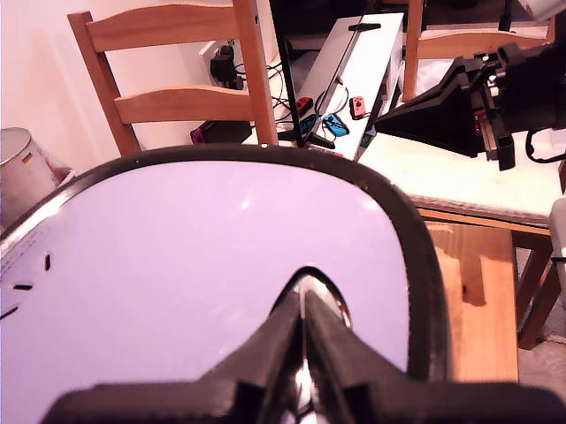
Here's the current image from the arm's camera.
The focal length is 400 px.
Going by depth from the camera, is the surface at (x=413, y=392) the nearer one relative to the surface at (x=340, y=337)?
yes
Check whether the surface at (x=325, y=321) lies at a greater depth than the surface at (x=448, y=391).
yes
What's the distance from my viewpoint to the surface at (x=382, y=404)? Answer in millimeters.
53mm
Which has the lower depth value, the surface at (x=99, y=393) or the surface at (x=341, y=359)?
the surface at (x=99, y=393)
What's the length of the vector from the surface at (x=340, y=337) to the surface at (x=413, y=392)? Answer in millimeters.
42mm
